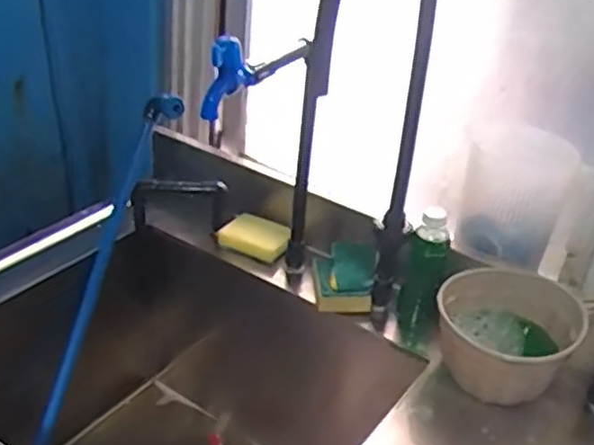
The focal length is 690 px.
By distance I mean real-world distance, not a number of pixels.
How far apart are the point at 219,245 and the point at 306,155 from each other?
0.224 meters

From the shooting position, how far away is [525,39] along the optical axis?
933mm

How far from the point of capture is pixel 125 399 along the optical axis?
1225 mm

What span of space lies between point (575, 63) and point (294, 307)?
61.8 cm

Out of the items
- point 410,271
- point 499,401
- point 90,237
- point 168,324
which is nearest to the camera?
point 499,401

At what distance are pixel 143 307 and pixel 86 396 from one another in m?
0.182

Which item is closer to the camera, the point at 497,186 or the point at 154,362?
the point at 497,186

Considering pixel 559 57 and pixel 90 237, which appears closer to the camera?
pixel 559 57

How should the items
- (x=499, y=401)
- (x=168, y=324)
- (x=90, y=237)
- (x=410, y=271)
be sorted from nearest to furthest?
(x=499, y=401) → (x=410, y=271) → (x=90, y=237) → (x=168, y=324)

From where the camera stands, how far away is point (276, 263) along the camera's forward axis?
3.463ft

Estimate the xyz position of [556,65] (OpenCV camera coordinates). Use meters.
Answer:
(0.342, -0.207, 0.909)

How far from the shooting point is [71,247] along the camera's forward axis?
103.5 centimetres

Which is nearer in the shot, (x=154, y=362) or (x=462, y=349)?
(x=462, y=349)

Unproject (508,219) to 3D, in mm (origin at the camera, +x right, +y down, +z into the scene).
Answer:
(287, -4, 938)

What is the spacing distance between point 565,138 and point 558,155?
2.3 centimetres

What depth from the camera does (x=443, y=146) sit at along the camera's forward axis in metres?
1.056

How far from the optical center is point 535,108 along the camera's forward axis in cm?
93.1

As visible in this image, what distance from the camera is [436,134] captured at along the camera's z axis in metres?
1.044

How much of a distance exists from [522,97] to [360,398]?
63.3 centimetres

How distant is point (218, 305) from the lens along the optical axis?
1.216 meters

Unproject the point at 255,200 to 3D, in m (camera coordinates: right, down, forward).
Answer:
(-0.067, -0.036, 1.107)

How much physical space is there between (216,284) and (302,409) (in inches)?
12.46

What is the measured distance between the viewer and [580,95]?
2.911ft
